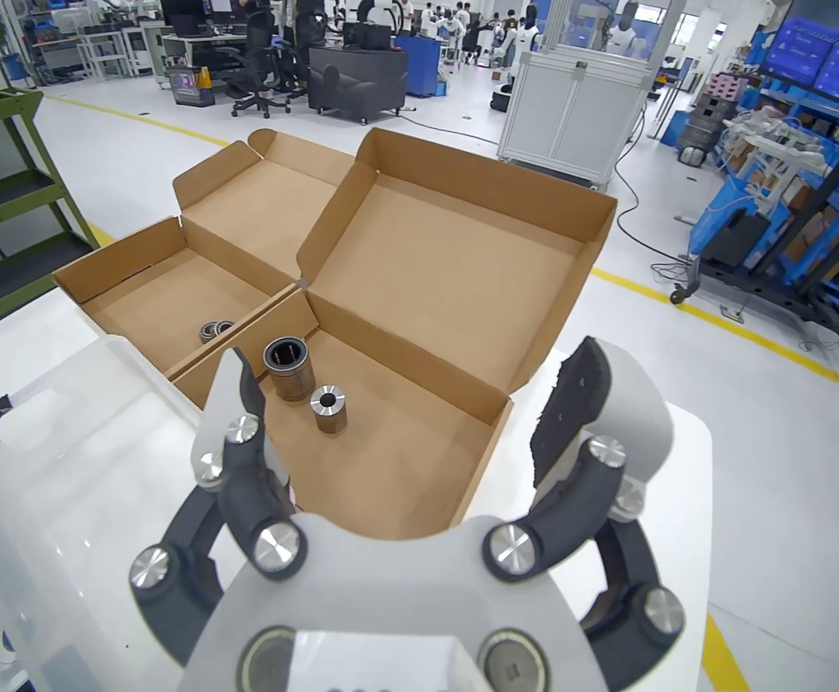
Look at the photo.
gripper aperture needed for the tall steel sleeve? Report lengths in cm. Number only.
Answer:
4.5
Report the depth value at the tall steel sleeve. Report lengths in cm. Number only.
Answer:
35.2
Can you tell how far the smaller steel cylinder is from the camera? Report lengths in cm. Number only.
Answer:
36.9
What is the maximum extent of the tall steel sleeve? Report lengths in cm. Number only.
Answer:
8.2
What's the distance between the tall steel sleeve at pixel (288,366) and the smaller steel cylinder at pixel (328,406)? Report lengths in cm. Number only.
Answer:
6.6
